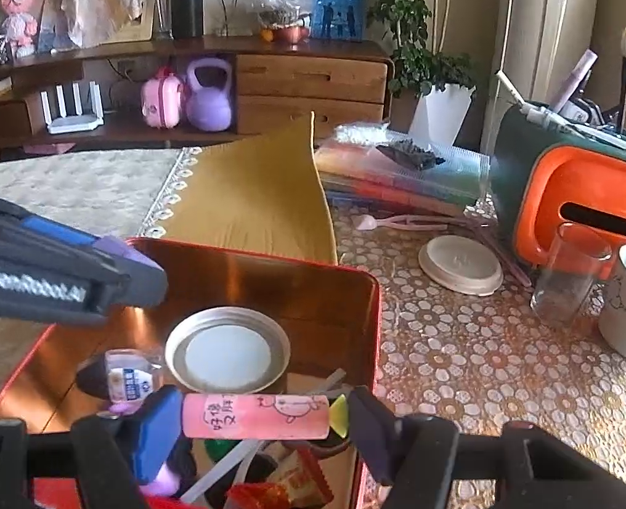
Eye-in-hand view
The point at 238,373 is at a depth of 0.262 m.
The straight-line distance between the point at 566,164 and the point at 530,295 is 0.127 m.
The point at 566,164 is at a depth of 0.353 m.
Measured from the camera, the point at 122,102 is 1.767 m away.
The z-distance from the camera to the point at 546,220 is 0.383 m.
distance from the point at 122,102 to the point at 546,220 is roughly 1.826 m
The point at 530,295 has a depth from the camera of 0.400 m.
